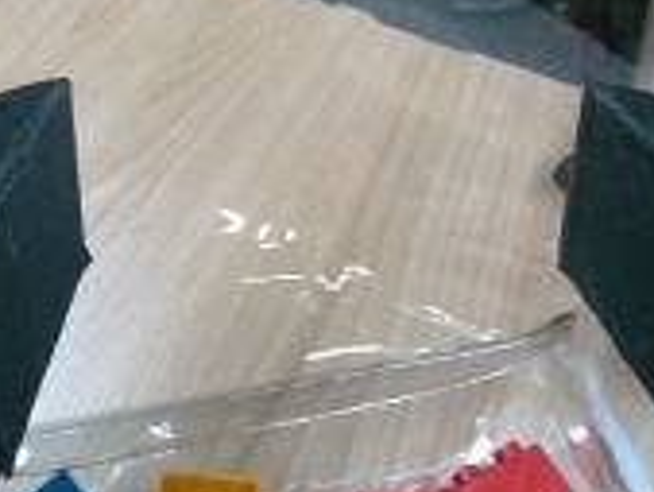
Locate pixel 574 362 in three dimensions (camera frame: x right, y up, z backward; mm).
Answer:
(91, -42, -321)

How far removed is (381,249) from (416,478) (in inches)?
3.64

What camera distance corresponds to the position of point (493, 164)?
14.91 inches

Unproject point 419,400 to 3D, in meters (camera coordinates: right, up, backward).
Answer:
(0.033, -0.055, -0.311)

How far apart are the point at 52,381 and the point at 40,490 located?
58 millimetres

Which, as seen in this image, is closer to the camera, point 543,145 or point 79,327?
point 79,327

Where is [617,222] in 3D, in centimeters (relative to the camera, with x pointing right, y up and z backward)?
(3.5, 0.3, -10.3)

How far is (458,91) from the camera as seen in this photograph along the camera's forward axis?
1.315ft

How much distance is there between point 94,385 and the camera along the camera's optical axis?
0.297 m

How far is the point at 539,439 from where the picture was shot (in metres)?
0.310

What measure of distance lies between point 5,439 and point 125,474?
0.686 ft

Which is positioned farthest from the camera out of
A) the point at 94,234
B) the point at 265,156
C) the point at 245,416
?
the point at 265,156

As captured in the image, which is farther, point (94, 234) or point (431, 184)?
point (431, 184)

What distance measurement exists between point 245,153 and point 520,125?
0.130m

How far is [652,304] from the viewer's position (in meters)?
0.097

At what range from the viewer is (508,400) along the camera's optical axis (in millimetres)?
316

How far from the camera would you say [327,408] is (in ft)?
0.997

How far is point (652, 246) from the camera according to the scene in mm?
96

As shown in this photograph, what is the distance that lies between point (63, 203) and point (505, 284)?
26.6cm

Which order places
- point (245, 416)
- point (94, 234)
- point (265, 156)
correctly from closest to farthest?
1. point (245, 416)
2. point (94, 234)
3. point (265, 156)

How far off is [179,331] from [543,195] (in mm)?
169

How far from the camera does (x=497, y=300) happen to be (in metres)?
0.340
